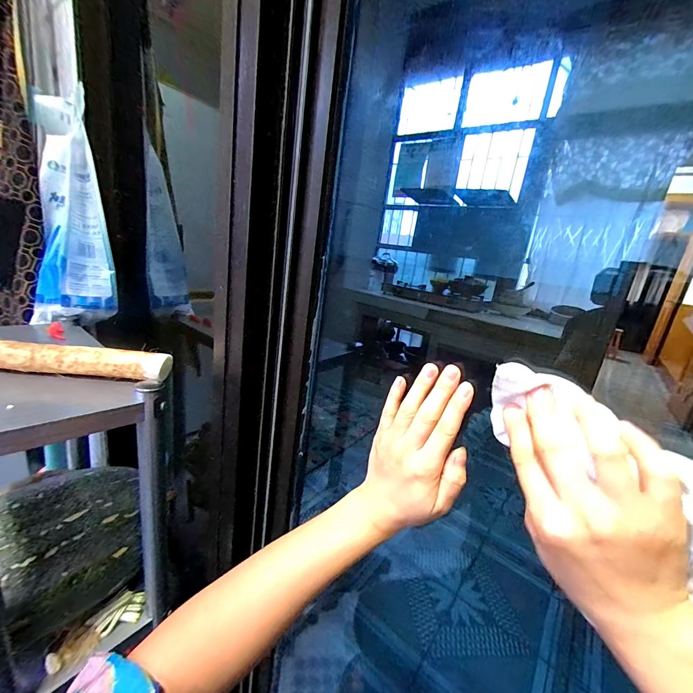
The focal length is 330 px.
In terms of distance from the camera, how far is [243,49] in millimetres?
302

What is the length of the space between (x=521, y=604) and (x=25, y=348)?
1313mm

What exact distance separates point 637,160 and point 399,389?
2.229 meters

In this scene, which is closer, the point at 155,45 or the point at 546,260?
the point at 155,45

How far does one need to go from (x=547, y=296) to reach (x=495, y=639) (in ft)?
5.837

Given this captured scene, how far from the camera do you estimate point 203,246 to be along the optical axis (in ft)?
2.558

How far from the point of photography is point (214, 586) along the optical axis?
0.286 meters

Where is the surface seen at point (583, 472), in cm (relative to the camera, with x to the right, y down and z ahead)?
(14.5, 7.7, 19.9)

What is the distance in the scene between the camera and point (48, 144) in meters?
0.606

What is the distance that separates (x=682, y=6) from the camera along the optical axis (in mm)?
1416

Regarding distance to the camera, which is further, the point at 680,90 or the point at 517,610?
the point at 680,90

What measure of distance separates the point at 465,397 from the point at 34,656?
0.597m

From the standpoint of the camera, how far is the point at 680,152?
159.8 centimetres

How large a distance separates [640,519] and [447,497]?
0.431 ft

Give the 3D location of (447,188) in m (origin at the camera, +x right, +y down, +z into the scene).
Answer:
(0.712, -1.109, 2.282)

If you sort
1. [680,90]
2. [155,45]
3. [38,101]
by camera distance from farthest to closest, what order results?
[680,90] > [155,45] > [38,101]

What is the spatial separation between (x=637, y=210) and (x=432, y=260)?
116.8cm

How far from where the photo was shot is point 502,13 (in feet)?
5.831

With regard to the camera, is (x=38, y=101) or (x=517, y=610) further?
(x=517, y=610)

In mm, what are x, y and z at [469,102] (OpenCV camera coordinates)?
(807, -1599, 2131)

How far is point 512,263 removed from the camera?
217.2 centimetres

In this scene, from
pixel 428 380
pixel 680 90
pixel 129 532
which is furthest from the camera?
pixel 680 90

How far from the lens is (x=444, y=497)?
11.16 inches
